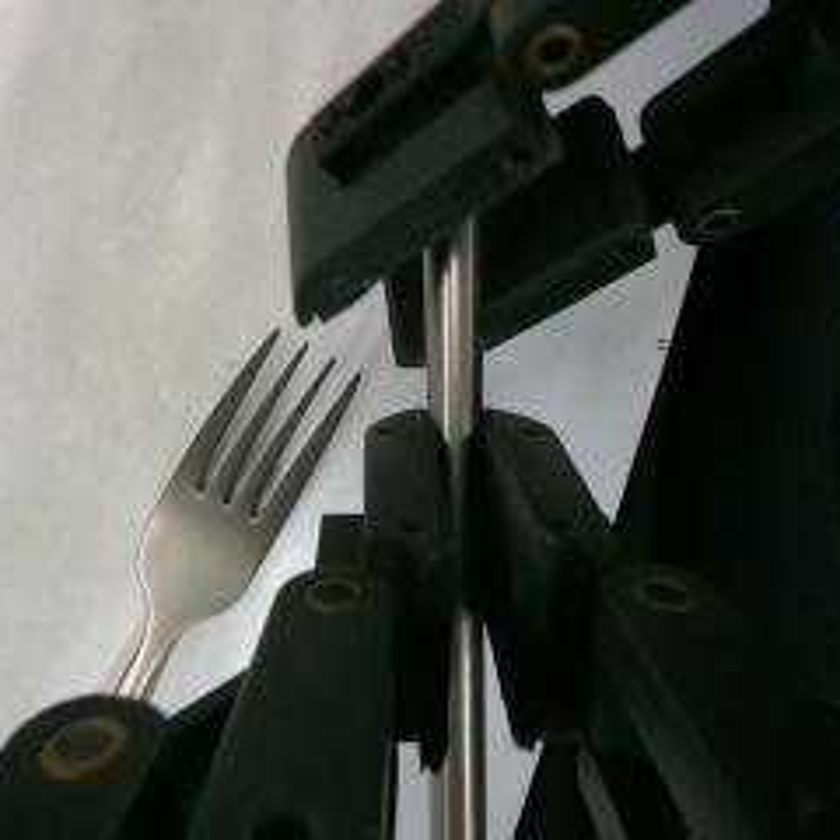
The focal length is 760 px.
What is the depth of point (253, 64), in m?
0.15
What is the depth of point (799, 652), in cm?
20.4
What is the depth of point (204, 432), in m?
0.15
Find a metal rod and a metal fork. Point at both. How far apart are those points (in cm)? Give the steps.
Metal rod: pixel (449, 271), depth ≈ 9.1 cm
Metal fork: pixel (218, 516), depth ≈ 15.3 cm
Gap across the image ≈ 5.6 cm
Depth gap = 15.3 - 9.1 = 6.2 cm
Total distance = √(gap across the image² + depth gap²) = √(5.6² + 6.2²) = 8.4 cm
